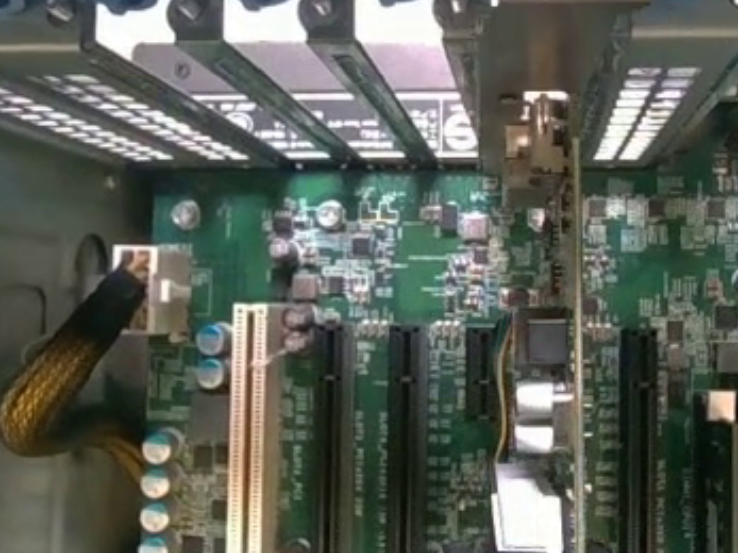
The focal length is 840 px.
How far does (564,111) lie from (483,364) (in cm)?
8.0

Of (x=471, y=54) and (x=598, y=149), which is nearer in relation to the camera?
(x=471, y=54)

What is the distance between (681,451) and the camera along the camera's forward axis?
21.4cm

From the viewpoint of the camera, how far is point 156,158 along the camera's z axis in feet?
0.742

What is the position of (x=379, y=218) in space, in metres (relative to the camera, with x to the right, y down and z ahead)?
(0.003, -0.016, 0.233)

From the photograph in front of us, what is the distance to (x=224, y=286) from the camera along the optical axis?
241 mm

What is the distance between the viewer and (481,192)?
0.228 metres

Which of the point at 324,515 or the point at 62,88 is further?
the point at 324,515

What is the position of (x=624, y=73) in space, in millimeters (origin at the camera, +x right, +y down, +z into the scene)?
(42, -33, 132)

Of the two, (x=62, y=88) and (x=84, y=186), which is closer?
(x=62, y=88)

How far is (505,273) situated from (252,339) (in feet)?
0.228

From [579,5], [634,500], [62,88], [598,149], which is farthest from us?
[634,500]

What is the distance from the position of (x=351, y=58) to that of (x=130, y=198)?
0.129 m

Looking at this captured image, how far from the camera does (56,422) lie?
18.1 cm

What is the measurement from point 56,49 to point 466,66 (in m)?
0.064

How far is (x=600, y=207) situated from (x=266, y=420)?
0.106m

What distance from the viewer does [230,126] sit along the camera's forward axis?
0.192m

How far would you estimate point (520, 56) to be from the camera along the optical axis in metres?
0.134

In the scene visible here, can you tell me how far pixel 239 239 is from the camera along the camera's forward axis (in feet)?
0.789

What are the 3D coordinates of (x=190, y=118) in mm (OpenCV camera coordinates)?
(-38, -34, 182)

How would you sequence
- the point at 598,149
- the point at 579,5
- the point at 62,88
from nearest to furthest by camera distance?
the point at 579,5 < the point at 62,88 < the point at 598,149

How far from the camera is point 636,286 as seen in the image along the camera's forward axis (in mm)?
218
